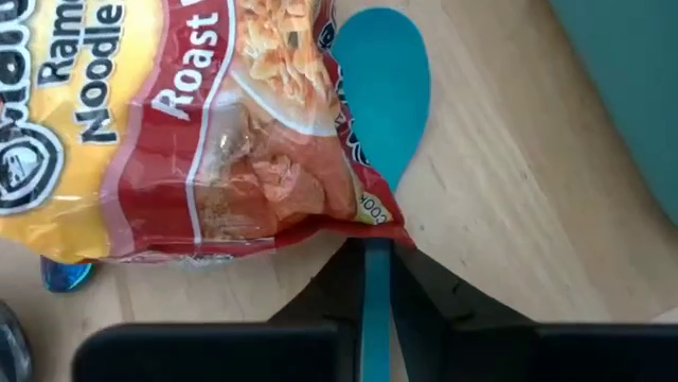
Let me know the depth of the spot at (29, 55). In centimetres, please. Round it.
7
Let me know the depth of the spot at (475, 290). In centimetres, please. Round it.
7
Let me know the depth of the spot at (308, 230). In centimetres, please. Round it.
8
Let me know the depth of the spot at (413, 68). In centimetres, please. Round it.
11
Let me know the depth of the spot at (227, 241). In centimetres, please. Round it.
8
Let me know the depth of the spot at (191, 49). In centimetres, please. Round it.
7
